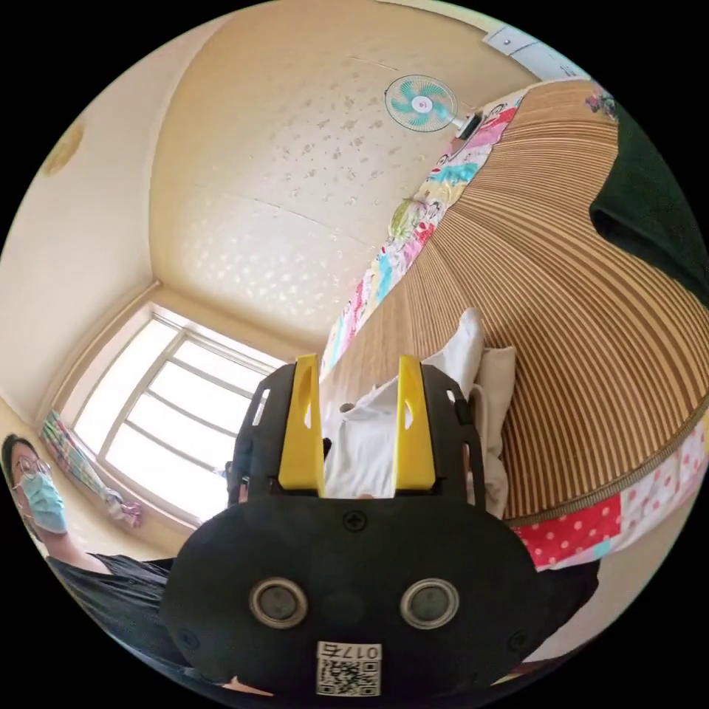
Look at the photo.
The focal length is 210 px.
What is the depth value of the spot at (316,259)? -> approx. 1.602 metres
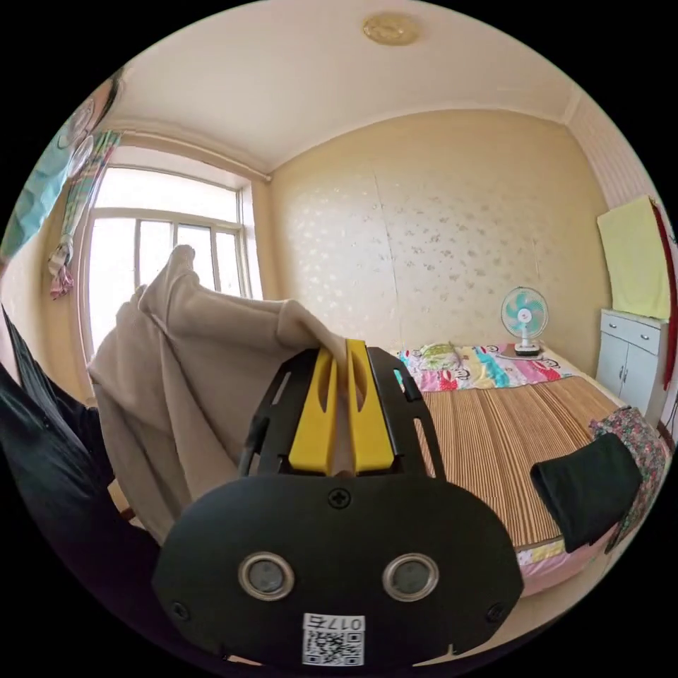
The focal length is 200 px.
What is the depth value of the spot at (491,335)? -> approx. 1.466 metres
